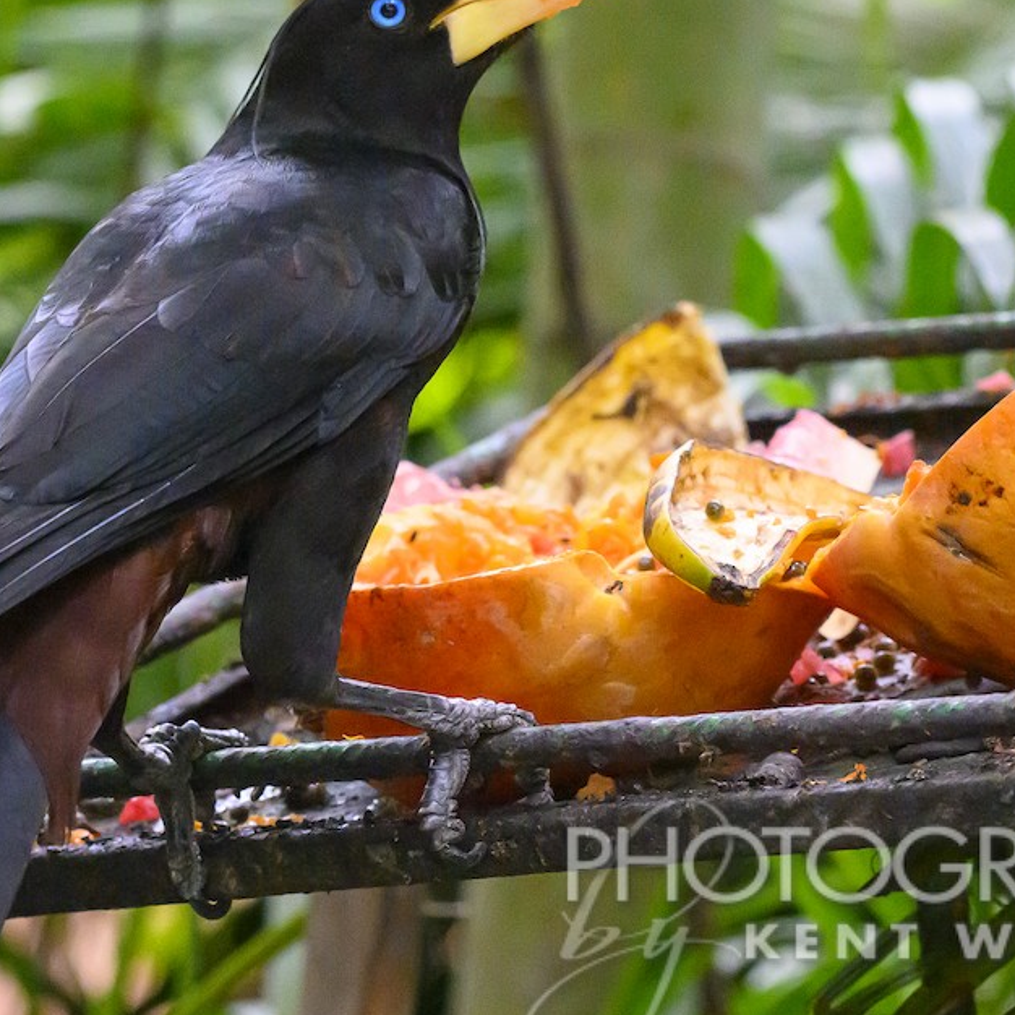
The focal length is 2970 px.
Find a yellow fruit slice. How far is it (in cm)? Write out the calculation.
Location: (628, 415)
Edges: (516, 495), (720, 349)
Size in pixels = √((720 - 516)² + (495 - 349)²) = 251 px
Physical size ≈ 7.1 cm
Distance = focal length × physical size / size in pixels = 2970 × 7.1 / 251 = 84.0 cm
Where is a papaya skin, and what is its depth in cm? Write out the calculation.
Location: (574, 641)
Edges: (344, 644), (808, 641)
Size in pixels = √((808 - 344)² + (644 - 641)²) = 464 px
Physical size ≈ 10.4 cm
Distance = focal length × physical size / size in pixels = 2970 × 10.4 / 464 = 66.6 cm
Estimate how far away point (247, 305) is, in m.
0.701
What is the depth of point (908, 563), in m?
0.628
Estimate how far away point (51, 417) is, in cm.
67.5
